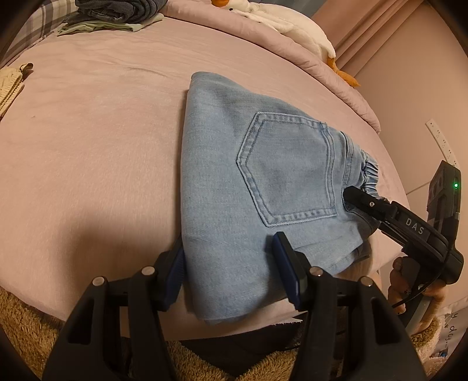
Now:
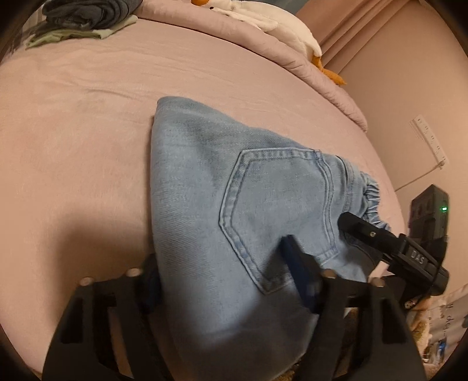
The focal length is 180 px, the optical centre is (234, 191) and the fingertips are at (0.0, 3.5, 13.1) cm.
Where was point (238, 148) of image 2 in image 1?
[254, 110]
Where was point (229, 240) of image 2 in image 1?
[242, 174]
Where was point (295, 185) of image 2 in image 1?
[301, 146]
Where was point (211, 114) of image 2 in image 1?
[235, 86]
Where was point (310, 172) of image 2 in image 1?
[315, 138]
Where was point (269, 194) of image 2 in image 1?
[279, 149]
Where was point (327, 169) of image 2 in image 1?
[330, 138]
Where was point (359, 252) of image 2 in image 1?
[356, 217]
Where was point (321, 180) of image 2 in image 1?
[323, 145]
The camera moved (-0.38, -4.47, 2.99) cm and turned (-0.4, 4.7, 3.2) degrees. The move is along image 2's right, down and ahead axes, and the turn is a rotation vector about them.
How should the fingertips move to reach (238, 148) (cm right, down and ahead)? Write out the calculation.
In image 1: (254, 110)
Lens distortion: too large to triangulate
Depth by eye ~ 11.8 cm
Right of the camera = (x - centre x) * depth / focal length = (238 - 234) * 11.8 / 180 = 0.3 cm
Down from the camera = (y - centre y) * depth / focal length = (148 - 191) * 11.8 / 180 = -2.8 cm
From the fingertips = (right, down, depth) - fingertips = (0.3, -2.8, 11.8) - (0.0, 3.5, 13.1) = (0.3, -6.3, -1.3) cm
Between the fingers? no
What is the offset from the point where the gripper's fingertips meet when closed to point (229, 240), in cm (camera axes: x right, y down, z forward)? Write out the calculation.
In image 1: (242, 174)
Lens distortion: small
Without the rotation = (242, 174) rotated by (0.4, -4.7, -3.2) degrees = (226, 173)
Parallax in y = 173 - 240 = -67 px
Pixels from centre = 173 - 191 = -18 px
Depth = (focal length * move down - pixels from centre * move ahead) / parallax = (180 * (-4.47) - (-18) * 2.99) / (-67) = (-804.6 - (-53.82)) / (-67) = -750.78 / (-67) = 11.2 cm
Right of the camera = (x - centre x) * depth / focal length = (229 - 234) * 11.2 / 180 = -0.3 cm
Down from the camera = (y - centre y) * depth / focal length = (240 - 191) * 11.2 / 180 = 3.0 cm
From the fingertips = (right, down, depth) - fingertips = (-0.3, 3.0, 11.2) - (0.0, 3.5, 13.1) = (-0.3, -0.5, -1.9) cm
Between the fingers? yes
